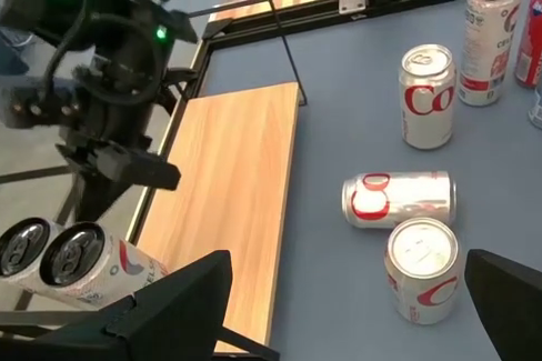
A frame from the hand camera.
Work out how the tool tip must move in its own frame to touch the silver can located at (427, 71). 116 millimetres to the right; 57 millimetres up; 338 millimetres forward
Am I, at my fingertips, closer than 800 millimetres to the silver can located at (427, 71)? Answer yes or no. Yes
